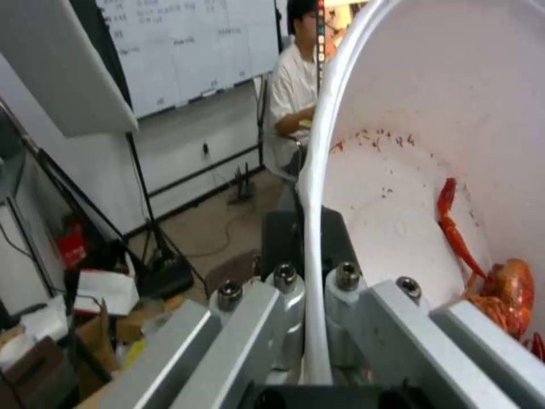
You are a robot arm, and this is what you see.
pixel (162, 299) distance from viewpoint - 1.82 m.
pixel (61, 166)–pixel (96, 221) distance - 0.43 m.
range to pixel (92, 140) - 2.26 m.
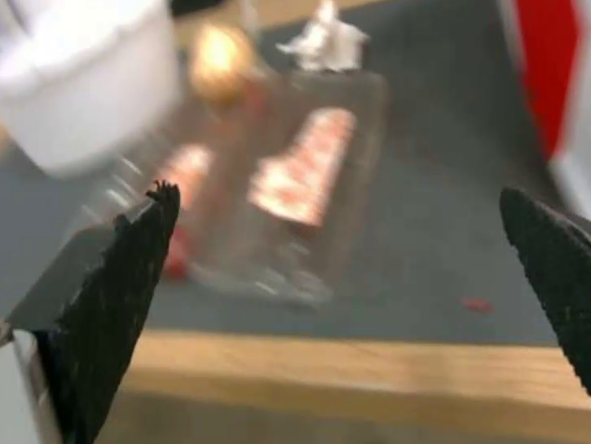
pixel (111, 293) distance from viewpoint - 0.09 m.
pixel (496, 357)–pixel (242, 370) distance - 0.13 m.
range to pixel (250, 159) - 0.36 m.
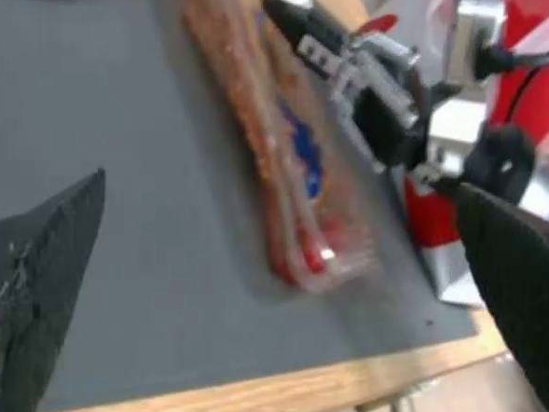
pixel (459, 358) distance from viewpoint - 0.52 m.
pixel (174, 300)–pixel (459, 295) distance - 0.42 m.
range to pixel (232, 84) - 0.31 m.
